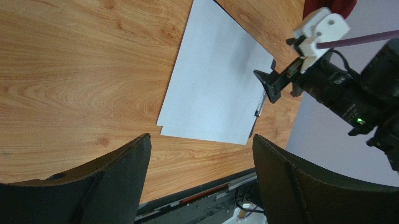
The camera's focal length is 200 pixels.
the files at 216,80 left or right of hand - right
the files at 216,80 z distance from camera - 14.9 inches
